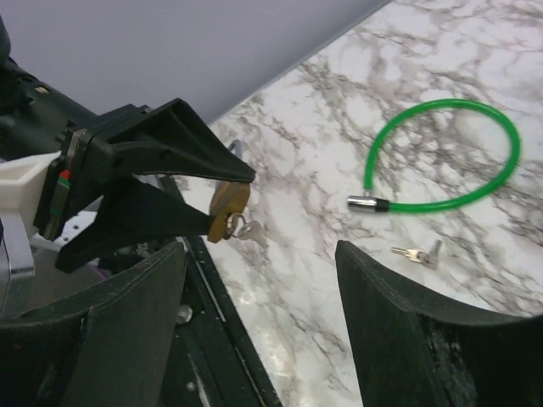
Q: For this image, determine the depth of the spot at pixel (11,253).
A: 13.6 centimeters
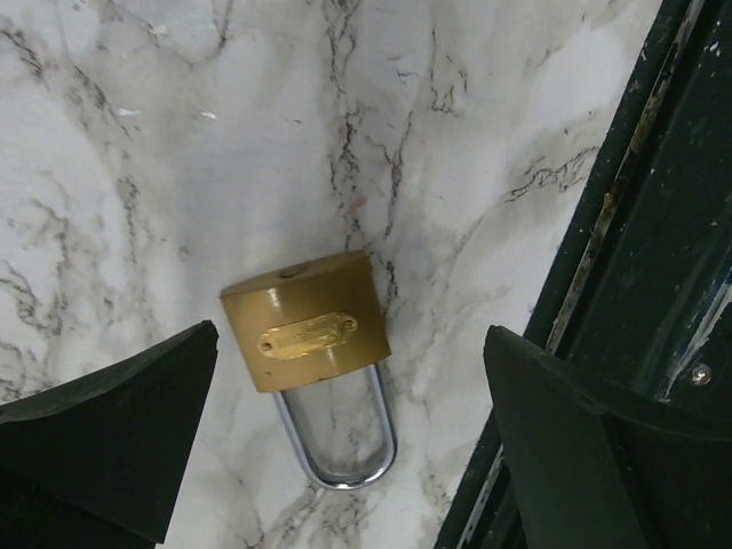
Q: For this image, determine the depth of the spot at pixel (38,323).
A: 16.8 centimeters
